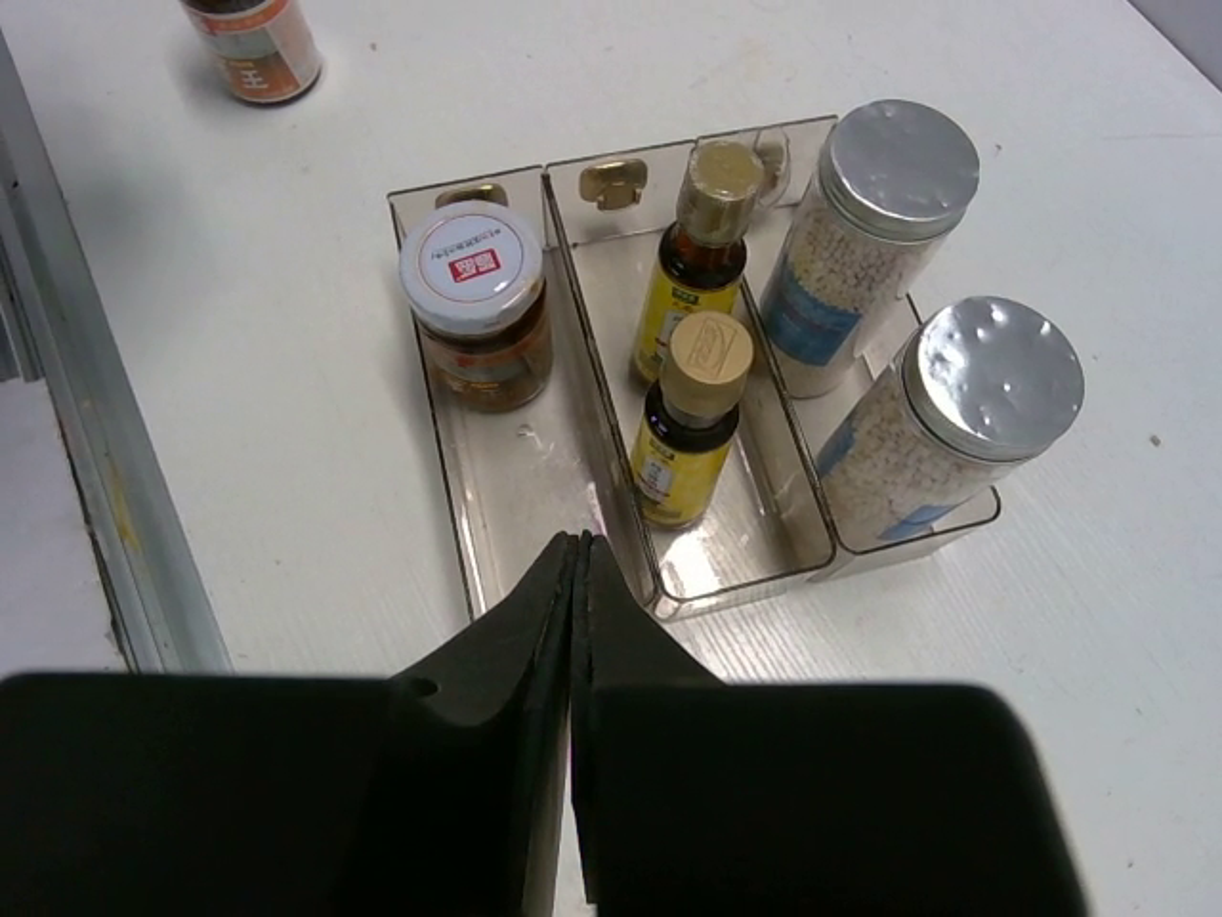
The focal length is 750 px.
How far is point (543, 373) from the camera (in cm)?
38.7
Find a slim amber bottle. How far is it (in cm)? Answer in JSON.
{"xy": [701, 253], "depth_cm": 29.5}
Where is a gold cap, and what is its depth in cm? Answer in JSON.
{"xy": [722, 180], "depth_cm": 26.8}
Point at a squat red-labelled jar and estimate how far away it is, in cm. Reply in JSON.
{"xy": [472, 258], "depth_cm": 31.6}
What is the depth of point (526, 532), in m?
0.38
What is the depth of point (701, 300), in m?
0.32
